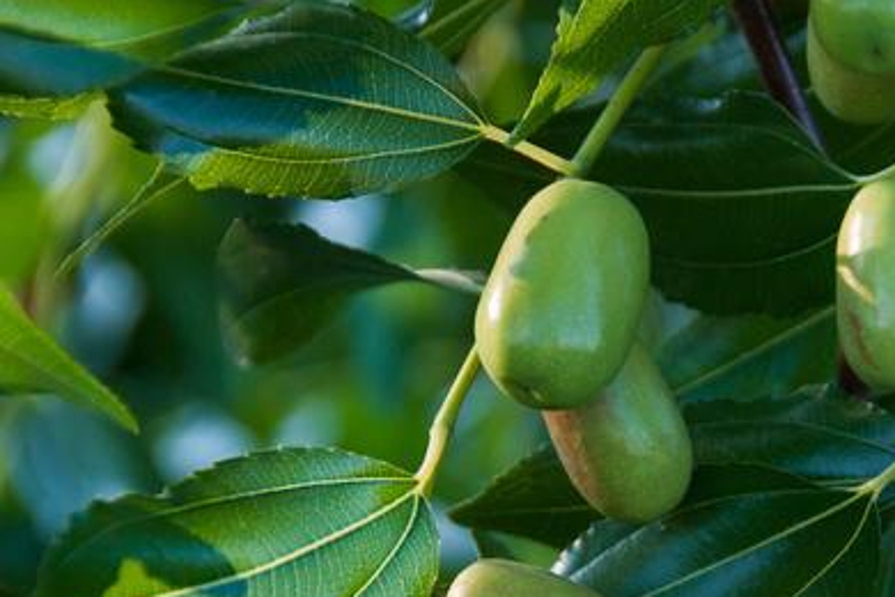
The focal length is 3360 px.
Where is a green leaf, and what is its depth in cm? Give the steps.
Position in the image: (717, 442)
Edge pixels: (450, 515), (891, 419)
Apparent size = √((891 − 450)² + (515 − 419)²) = 451 px
Actual size ≈ 5.9 cm
Depth = focal length × actual size / apparent size = 3360 × 5.9 / 451 = 44.0 cm
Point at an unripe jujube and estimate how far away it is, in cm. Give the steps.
Position in the image: (565, 295)
Edge pixels: (528, 405), (600, 184)
Apparent size = √((600 − 528)² + (405 − 184)²) = 232 px
Actual size ≈ 2.7 cm
Depth = focal length × actual size / apparent size = 3360 × 2.7 / 232 = 39.1 cm
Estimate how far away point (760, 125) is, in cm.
42.9
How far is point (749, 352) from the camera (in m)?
0.491
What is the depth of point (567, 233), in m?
0.393
